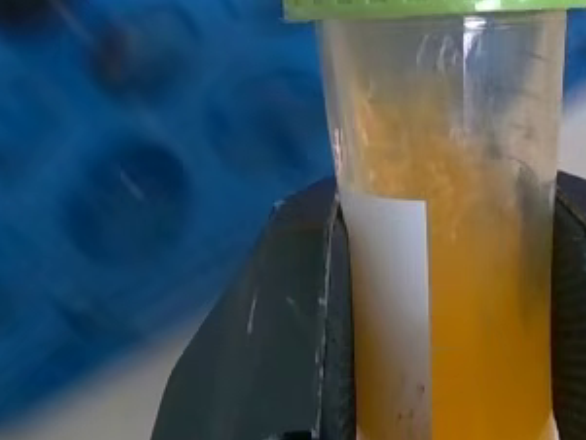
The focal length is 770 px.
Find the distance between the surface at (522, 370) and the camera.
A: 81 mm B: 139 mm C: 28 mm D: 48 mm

A: 81 mm

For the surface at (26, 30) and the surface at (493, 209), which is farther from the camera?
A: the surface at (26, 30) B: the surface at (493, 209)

A: the surface at (26, 30)

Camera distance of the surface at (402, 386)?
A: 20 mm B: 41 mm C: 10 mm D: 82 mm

D: 82 mm

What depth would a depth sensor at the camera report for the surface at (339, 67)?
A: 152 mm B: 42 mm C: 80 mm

C: 80 mm

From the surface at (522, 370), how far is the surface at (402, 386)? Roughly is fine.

13 mm

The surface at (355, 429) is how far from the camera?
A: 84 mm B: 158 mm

A: 84 mm

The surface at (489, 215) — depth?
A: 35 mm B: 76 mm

B: 76 mm

